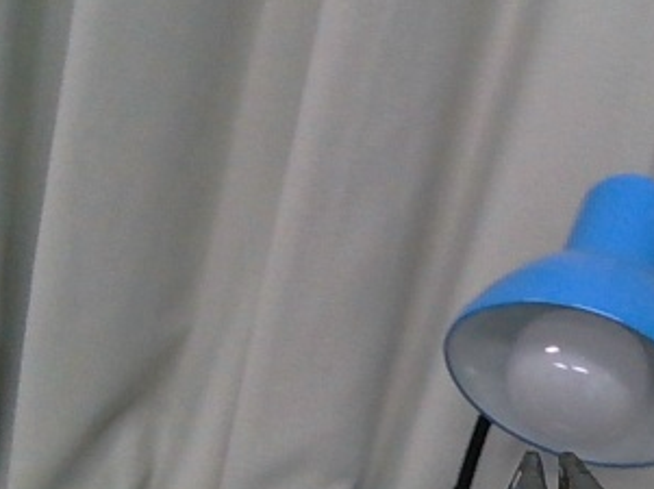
Identify the one closer to the camera: pixel (x=311, y=174) or pixel (x=613, y=440).
Answer:
pixel (x=613, y=440)
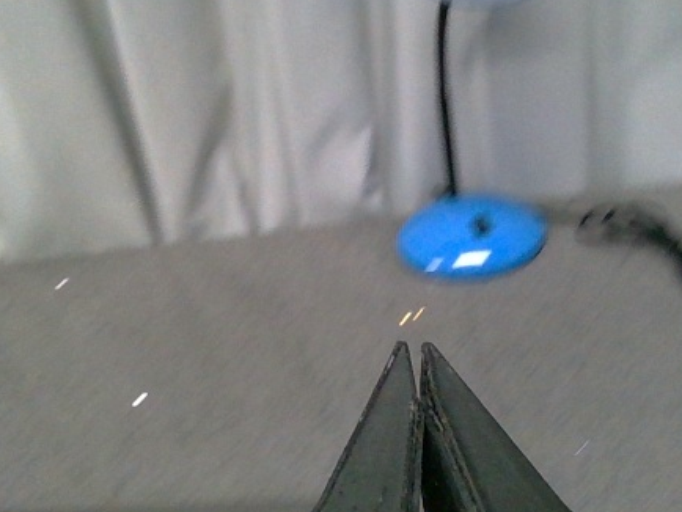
Identify the one closer to the camera: pixel (x=33, y=486) or pixel (x=101, y=40).
Answer:
pixel (x=33, y=486)
